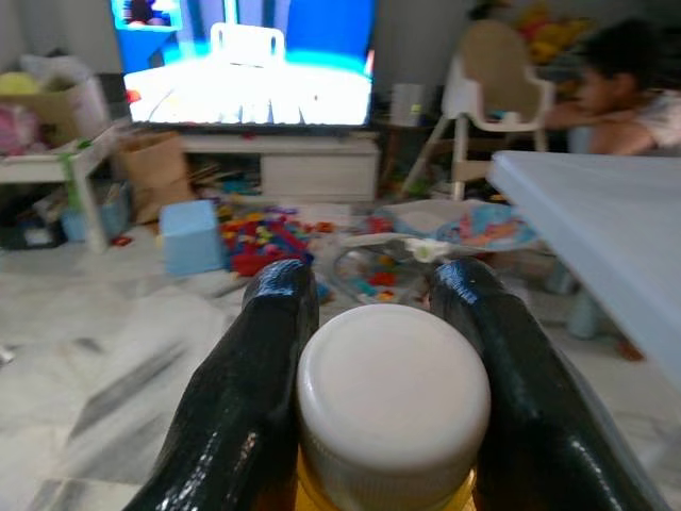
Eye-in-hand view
Q: Camera distance of the white cap at (393, 388)?
A: 62 millimeters.
Q: Tell me the distance between the camera and the spot at (288, 313).
A: 71 millimeters.
Q: Is the spot at (395, 352) less than 30 millimeters out from the lens? Write 1 for yes and 0 for no.
A: 0
Q: Find the distance between the spot at (543, 199) and the spot at (645, 125).
A: 775 millimeters.
